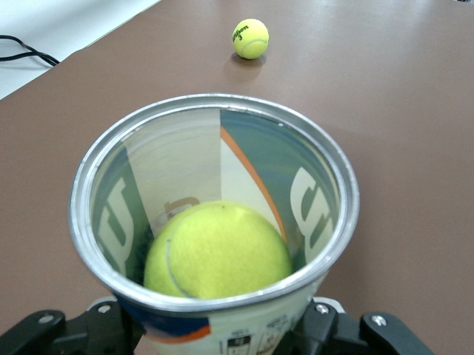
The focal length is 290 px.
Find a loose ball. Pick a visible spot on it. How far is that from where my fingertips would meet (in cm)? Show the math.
Where the fingertips would meet: at (221, 289), depth ≈ 16.4 cm
Loose ball: at (250, 39), depth ≈ 50.2 cm
Ahead = object depth − fingertip depth = 50.2 − 16.4 = 33.8 cm
Right of the fingertips ≈ 3.0 cm
Down from the fingertips ≈ -31.0 cm
Straight-line distance = √(ahead² + right² + down²) = √(33.8² + 3.0² + (-31.0)²) = 46.0 cm
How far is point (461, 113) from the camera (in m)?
0.465
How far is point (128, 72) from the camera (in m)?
0.488
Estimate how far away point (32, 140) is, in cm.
37.0
